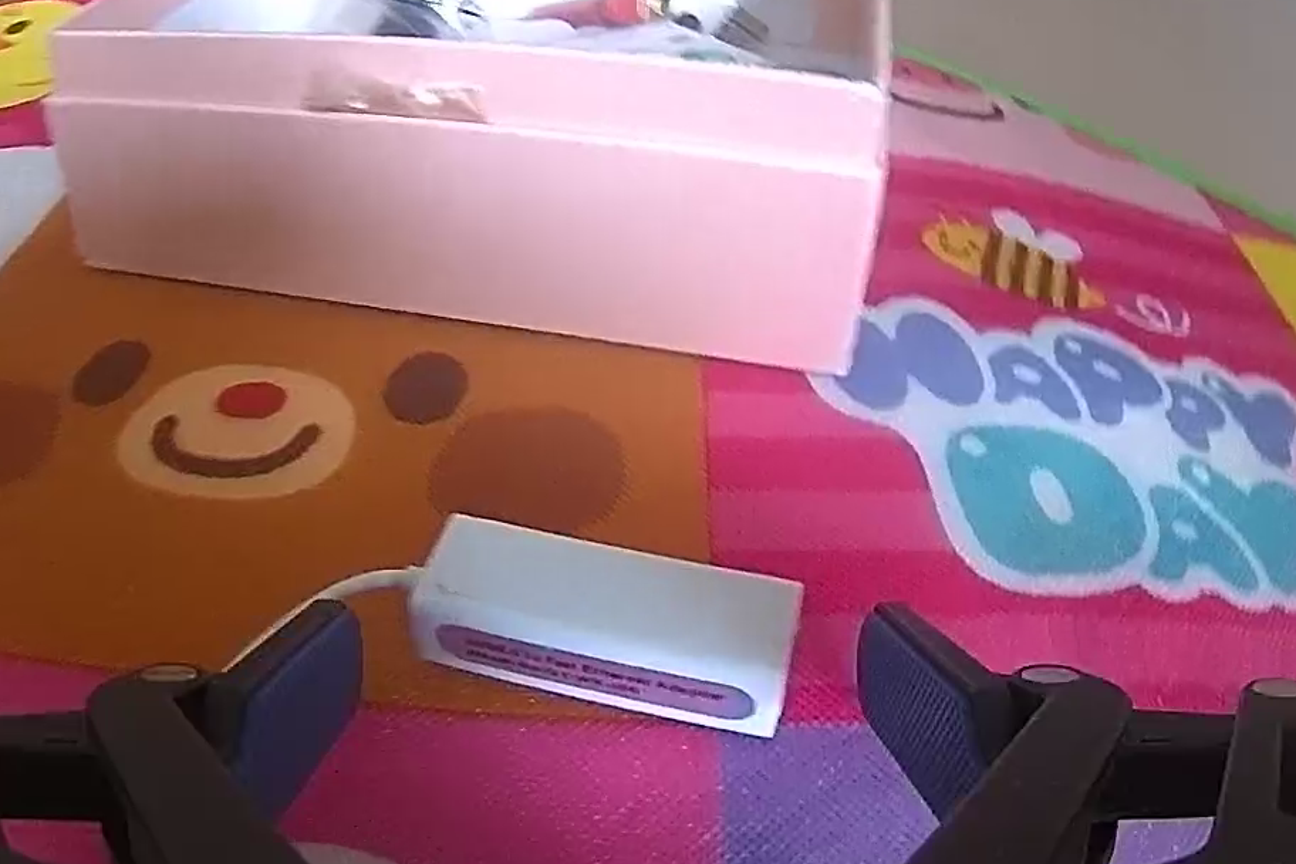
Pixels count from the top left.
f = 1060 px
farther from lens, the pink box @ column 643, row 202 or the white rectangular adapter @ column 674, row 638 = The pink box
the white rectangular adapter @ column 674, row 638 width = 24 millimetres
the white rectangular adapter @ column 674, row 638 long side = 58 millimetres
